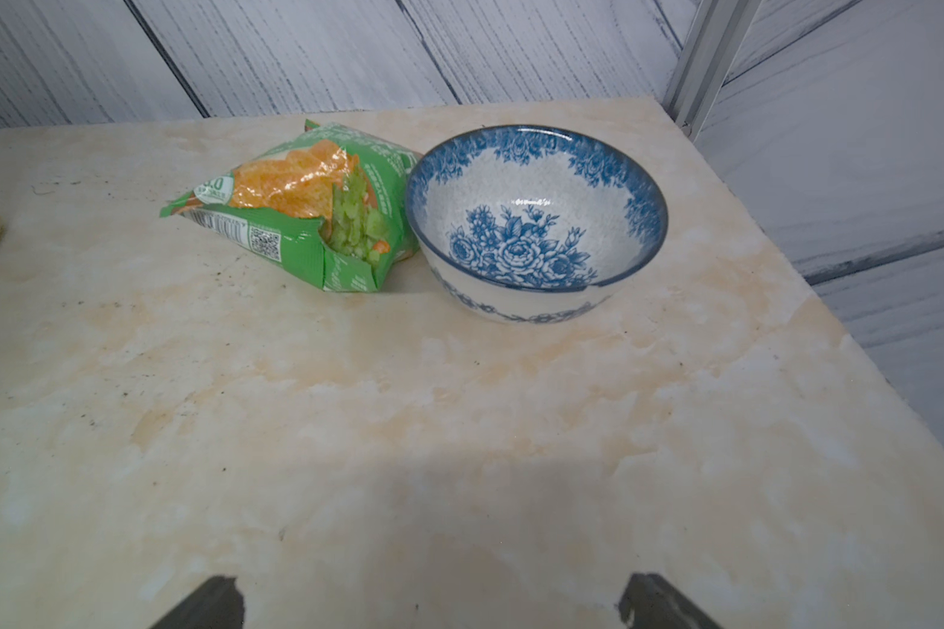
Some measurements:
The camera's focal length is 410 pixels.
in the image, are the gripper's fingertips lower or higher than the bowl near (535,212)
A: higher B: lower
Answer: B
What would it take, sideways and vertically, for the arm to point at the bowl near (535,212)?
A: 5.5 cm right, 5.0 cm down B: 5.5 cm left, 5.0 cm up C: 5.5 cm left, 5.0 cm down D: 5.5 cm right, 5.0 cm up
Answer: D
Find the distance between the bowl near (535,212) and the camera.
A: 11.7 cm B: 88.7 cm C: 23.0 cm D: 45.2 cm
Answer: C
